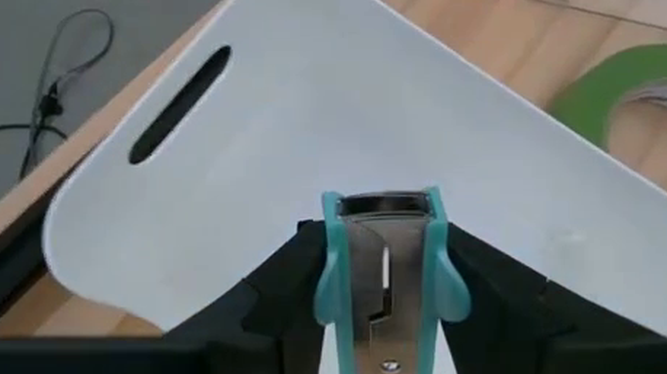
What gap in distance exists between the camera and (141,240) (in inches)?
8.06

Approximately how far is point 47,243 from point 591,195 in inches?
7.49

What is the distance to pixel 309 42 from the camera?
7.90 inches

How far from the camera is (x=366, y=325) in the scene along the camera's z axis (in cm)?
10.0

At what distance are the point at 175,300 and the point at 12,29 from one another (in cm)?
121.4

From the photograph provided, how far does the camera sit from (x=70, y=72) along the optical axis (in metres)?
1.09

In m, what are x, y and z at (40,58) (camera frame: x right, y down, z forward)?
(-0.691, -0.303, 1.097)

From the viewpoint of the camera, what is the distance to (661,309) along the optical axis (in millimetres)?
168

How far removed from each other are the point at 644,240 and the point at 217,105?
0.17 metres

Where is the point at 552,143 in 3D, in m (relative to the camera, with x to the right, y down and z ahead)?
(0.080, -0.016, 0.169)

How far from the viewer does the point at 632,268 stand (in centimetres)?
18.7

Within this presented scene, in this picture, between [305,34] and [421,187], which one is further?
[421,187]

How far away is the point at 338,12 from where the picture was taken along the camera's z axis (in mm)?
179

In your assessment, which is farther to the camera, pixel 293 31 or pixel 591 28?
pixel 591 28

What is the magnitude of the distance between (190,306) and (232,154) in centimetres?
7.2

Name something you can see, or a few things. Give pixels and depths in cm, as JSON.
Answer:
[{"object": "teal staple remover", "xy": [380, 284], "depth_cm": 9.7}]

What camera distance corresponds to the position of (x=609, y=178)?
0.544 feet

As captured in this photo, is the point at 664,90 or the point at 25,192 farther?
the point at 664,90
